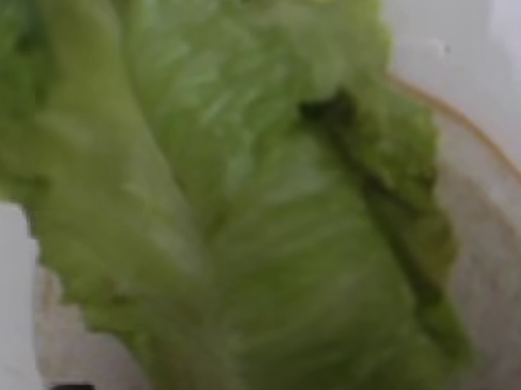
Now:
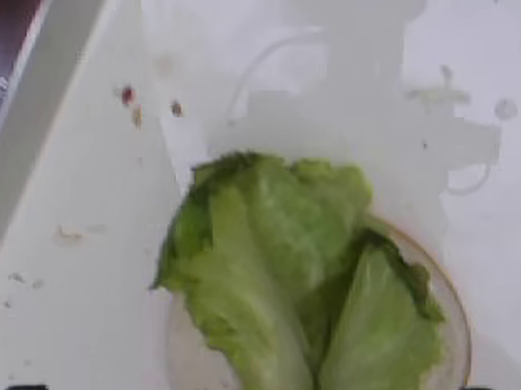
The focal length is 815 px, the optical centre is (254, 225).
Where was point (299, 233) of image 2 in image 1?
[211, 95]
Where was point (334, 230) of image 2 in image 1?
[280, 85]
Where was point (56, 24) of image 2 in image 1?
out of view
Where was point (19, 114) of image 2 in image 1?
out of view
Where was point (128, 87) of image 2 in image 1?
out of view
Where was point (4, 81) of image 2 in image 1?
out of view
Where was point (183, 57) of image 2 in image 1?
out of view
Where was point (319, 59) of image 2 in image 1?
out of view
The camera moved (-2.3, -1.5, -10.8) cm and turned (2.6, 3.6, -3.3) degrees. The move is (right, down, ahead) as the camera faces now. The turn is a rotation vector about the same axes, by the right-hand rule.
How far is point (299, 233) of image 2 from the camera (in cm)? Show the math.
Match in image 1: (211, 95)
Lens distortion: small
Without the rotation = (211, 95) rotated by (-2.6, -3.6, 3.3) degrees = (166, 128)
Disparity in x = 166 - 299 = -133 px
Pixels from centre = 166 - 254 = -88 px
Depth = (focal length * move right - pixels from centre * move ahead) / disparity = (815 * (-2.3) - (-88) * (-10.8)) / (-133) = (-1874.5 - 950.4) / (-133) = -2824.9 / (-133) = 21.2 cm
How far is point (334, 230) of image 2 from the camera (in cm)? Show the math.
Match in image 1: (280, 85)
Lens distortion: small
Without the rotation = (280, 85) rotated by (-2.6, -3.6, 3.3) degrees = (236, 123)
Disparity in y = 123 - 230 = -107 px
Pixels from centre = 123 - 225 = -102 px
Depth = (focal length * move down - pixels from centre * move ahead) / disparity = (815 * (-1.5) - (-102) * (-10.8)) / (-107) = (-1222.5 - 1101.6) / (-107) = -2324.1 / (-107) = 21.7 cm
